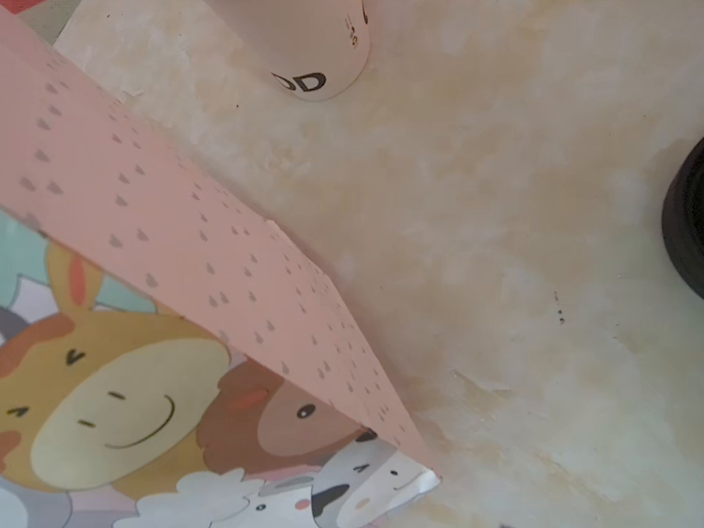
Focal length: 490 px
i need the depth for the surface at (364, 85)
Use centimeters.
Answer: 31.9
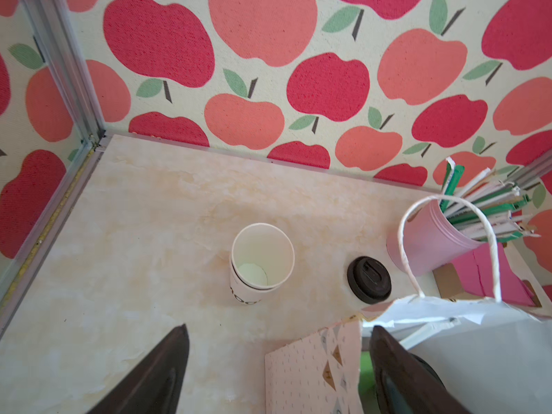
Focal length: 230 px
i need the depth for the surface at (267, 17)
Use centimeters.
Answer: 38.5
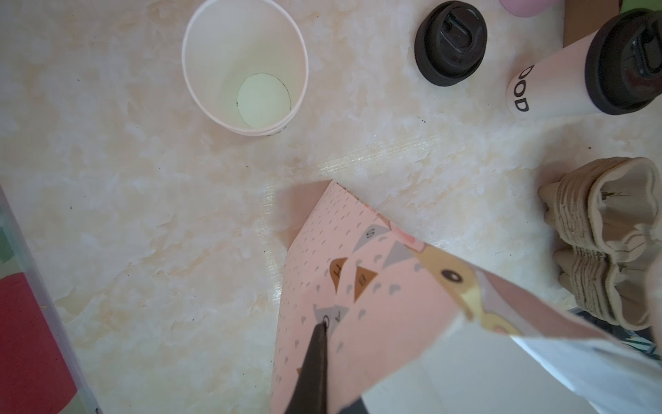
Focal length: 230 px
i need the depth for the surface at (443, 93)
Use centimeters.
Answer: 31.8
